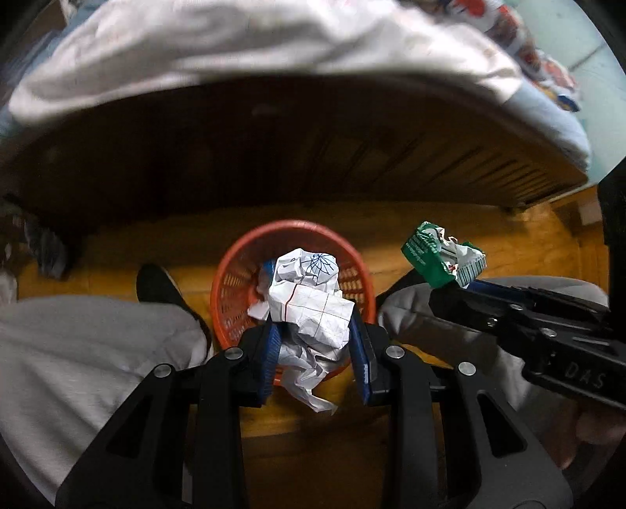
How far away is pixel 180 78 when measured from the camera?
0.477ft

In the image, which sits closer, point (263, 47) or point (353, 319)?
point (353, 319)

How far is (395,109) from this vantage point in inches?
9.11

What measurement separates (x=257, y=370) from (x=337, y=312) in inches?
1.87

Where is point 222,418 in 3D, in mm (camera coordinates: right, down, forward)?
(-24, 44, 49)

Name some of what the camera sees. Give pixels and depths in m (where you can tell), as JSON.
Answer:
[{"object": "wrapper", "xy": [441, 254], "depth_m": 0.133}, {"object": "crumpled white paper ball", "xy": [309, 301], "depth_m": 0.111}, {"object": "white sheet", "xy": [254, 39]}, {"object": "round red plastic basket", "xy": [231, 282]}]

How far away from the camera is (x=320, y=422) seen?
1.630 ft

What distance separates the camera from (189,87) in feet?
0.52

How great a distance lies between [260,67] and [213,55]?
0.04 meters

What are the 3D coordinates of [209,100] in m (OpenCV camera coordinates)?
(-0.101, -0.146, 0.185)

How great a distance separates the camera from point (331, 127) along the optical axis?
0.887 feet

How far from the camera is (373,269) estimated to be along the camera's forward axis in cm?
63.8

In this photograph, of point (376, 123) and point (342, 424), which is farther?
point (342, 424)

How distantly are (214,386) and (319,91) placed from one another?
0.24 meters

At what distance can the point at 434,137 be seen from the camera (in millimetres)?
296

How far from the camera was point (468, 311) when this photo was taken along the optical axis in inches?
4.61

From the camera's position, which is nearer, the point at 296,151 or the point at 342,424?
the point at 296,151

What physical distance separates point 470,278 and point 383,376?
0.10m
